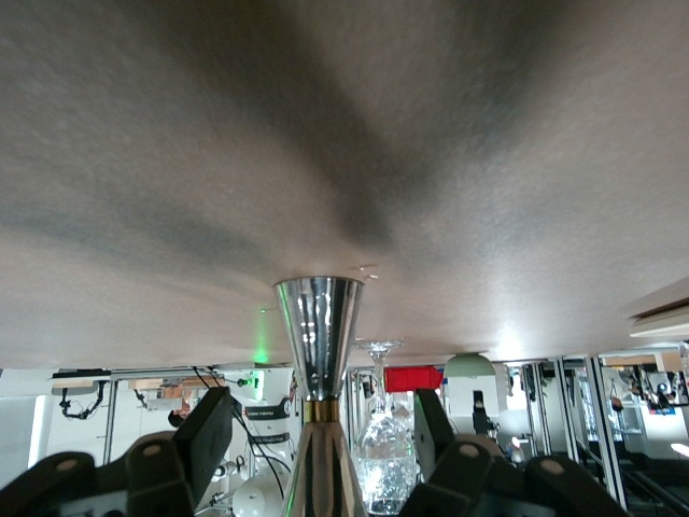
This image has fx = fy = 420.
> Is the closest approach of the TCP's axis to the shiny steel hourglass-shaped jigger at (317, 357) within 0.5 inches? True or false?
False
